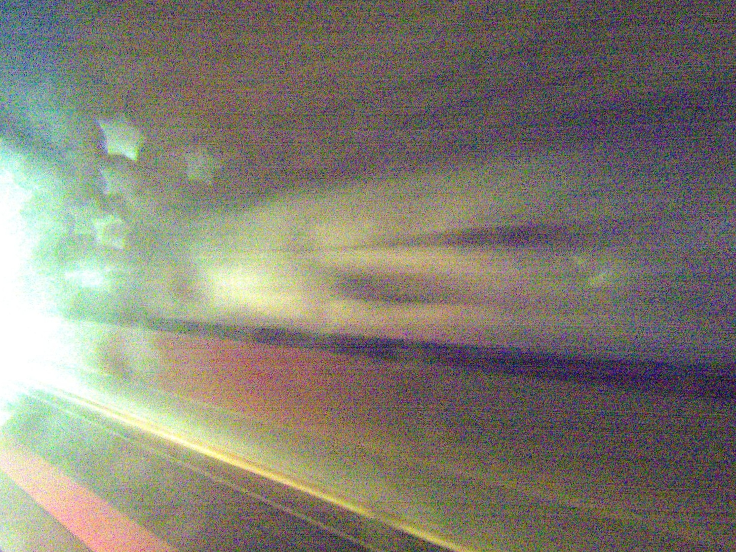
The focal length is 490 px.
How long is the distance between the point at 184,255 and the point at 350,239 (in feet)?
147

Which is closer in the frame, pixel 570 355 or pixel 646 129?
pixel 646 129

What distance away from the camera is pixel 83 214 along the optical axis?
7.33m

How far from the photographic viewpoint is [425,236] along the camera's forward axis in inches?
144

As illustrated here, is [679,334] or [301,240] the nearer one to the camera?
[679,334]

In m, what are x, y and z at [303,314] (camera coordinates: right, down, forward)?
(-0.60, 0.35, 4.52)

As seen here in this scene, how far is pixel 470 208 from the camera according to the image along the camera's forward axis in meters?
3.45

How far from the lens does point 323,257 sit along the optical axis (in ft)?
14.3

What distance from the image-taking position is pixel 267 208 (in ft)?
15.6

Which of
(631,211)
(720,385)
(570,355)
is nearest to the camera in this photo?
(720,385)

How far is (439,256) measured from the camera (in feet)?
11.9

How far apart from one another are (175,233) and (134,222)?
141 feet

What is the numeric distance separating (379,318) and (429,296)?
0.52 meters

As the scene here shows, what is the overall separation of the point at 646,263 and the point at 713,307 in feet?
1.24

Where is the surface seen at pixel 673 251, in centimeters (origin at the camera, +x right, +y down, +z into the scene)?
(165, -13, 274)

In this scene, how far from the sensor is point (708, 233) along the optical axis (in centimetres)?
263

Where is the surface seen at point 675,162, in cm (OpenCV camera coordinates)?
(164, -59, 271)

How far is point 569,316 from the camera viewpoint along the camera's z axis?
3102 mm

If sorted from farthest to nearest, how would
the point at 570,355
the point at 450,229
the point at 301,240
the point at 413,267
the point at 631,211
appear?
the point at 301,240 → the point at 413,267 → the point at 450,229 → the point at 570,355 → the point at 631,211

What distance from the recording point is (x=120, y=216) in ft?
21.8

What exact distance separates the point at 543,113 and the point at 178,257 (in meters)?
47.3

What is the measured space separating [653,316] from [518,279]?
2.56 ft

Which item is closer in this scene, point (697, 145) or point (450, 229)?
point (697, 145)
